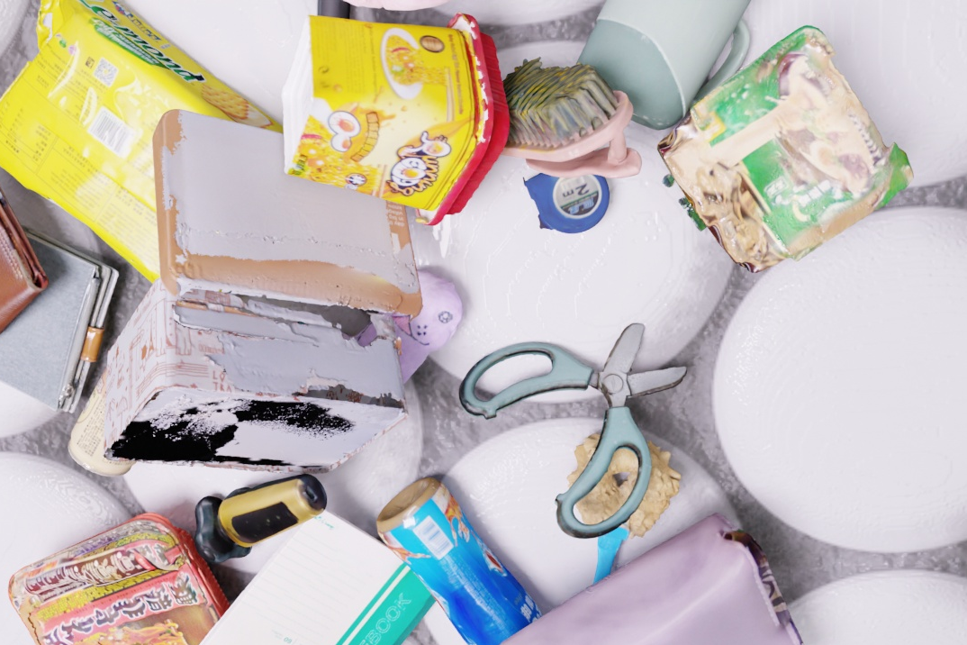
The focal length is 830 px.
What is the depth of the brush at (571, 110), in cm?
53.8
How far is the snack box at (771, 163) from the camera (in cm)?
54.7
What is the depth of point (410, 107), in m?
0.484
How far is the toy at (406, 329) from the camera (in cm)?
64.0
